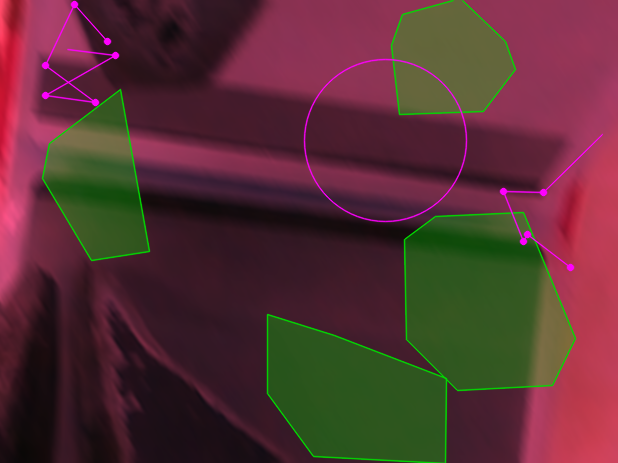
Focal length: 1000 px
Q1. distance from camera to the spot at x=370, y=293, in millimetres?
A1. Around 170 mm.

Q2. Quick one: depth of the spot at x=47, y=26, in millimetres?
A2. It's 152 mm away.

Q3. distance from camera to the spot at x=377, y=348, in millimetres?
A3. 171 mm from the camera.

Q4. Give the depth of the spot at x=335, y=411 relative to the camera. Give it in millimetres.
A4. 170 mm, roughly.

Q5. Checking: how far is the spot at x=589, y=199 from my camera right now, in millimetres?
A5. Roughly 193 mm from the viewpoint.

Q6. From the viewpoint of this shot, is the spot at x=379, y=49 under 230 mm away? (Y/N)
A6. Y

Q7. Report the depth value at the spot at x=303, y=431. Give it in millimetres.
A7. The camera is 170 mm from the spot at x=303, y=431.

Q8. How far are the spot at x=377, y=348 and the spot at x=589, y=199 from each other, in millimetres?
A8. My estimate is 51 mm.

